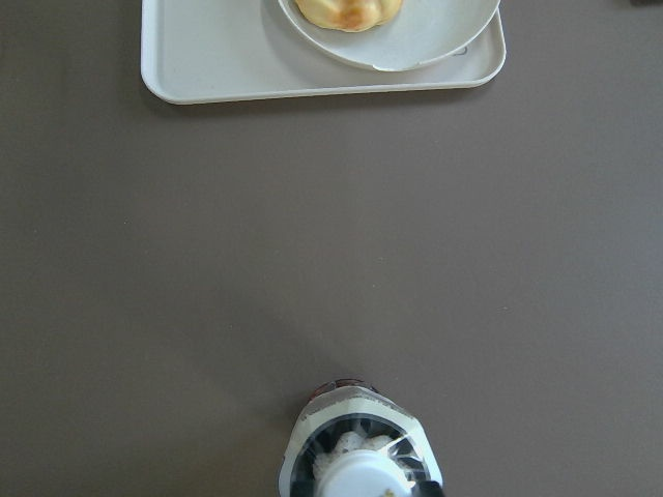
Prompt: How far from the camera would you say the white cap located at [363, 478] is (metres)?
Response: Close to 0.171 metres.

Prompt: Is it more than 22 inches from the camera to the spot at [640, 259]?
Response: No.

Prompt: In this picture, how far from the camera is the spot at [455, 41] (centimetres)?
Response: Roughly 40.0 centimetres.

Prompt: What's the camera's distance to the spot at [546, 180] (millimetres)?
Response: The camera is 390 millimetres from the spot at [546, 180].

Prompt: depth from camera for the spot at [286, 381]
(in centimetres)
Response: 35.2 centimetres from the camera.

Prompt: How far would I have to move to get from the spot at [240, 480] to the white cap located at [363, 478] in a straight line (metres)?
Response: approx 0.197 metres

